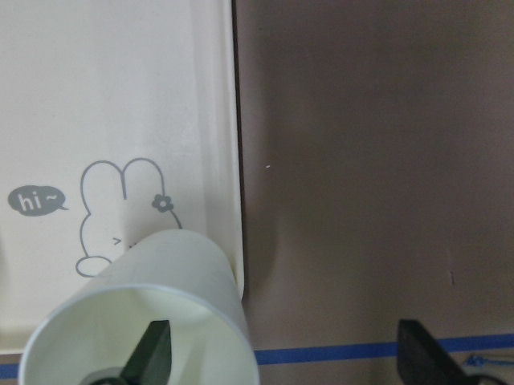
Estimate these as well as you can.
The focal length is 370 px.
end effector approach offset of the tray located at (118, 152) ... 0.034 metres
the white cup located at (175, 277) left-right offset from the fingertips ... left by 0.041 metres
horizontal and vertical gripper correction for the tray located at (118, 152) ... left by 0.083 metres / up by 0.075 metres
